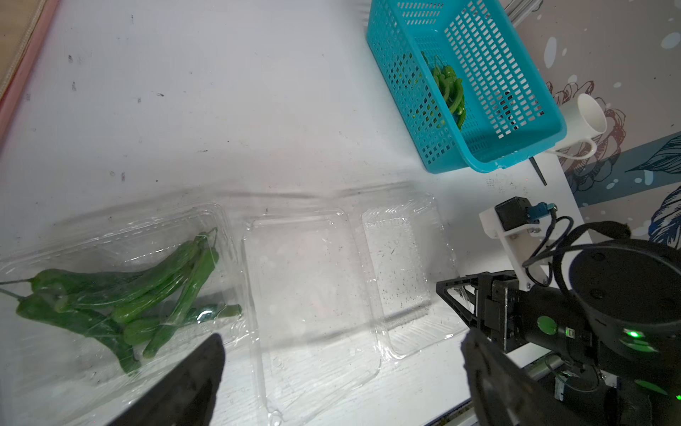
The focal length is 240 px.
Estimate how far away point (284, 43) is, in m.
0.388
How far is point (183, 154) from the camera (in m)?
0.294
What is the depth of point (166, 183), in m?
0.280
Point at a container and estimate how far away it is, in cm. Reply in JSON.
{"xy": [62, 376], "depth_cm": 21.3}
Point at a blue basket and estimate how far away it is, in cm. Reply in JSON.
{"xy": [464, 31], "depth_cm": 48.2}
